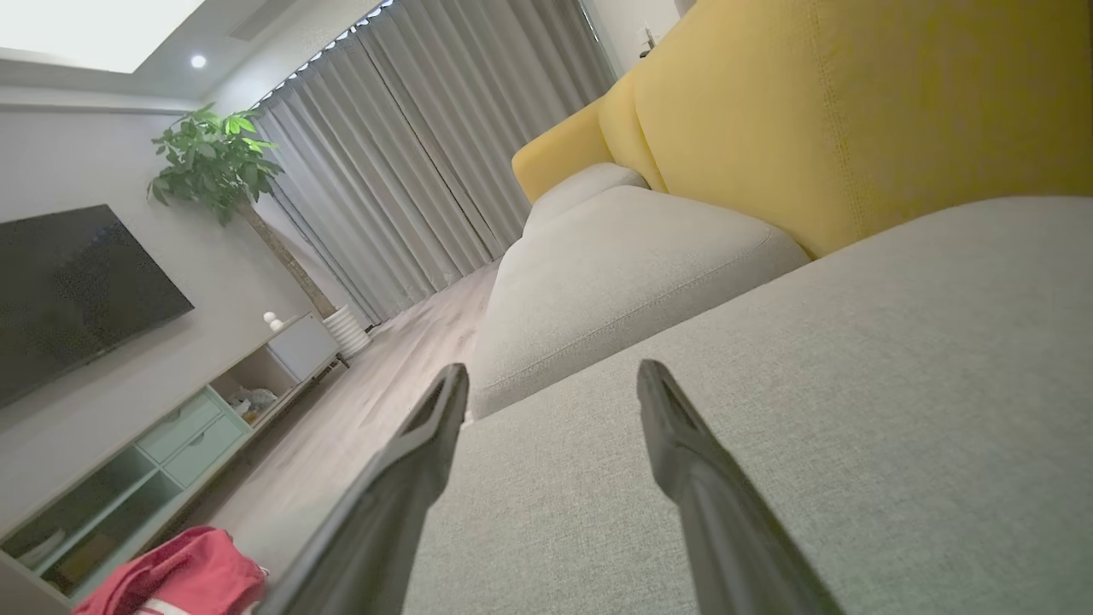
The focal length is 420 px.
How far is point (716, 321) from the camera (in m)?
0.392
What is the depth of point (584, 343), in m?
0.610
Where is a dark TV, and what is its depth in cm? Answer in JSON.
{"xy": [78, 289], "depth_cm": 191.2}
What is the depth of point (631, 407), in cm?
33.1
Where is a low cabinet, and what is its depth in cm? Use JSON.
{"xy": [171, 444], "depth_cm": 180.9}
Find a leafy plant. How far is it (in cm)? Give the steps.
Location: (213, 158)
Edges: (157, 200), (253, 138)
Span in pixels = sqrt((253 - 157)^2 + (200 - 138)^2) = 114 px
True span: about 74.1 cm
Distance = focal length * true span / span in pixels = 420 * 74.1 / 114 = 273.0 cm
